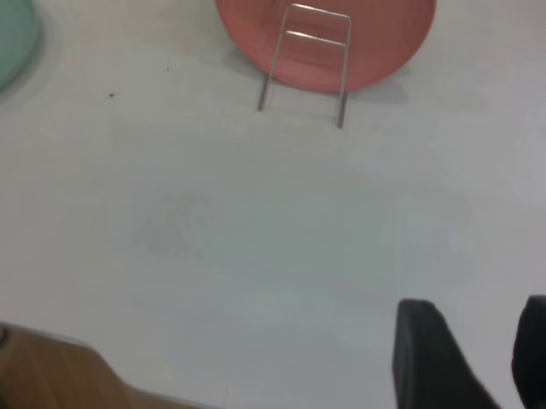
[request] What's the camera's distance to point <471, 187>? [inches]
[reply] 20.1 in.
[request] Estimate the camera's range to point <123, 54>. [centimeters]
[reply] 56.4 cm.
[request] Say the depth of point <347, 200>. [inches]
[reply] 19.5 in.
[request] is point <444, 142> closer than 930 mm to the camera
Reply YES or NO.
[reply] YES.
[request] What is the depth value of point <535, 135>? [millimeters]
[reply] 546 mm.
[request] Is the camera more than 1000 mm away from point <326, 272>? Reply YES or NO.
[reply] NO.
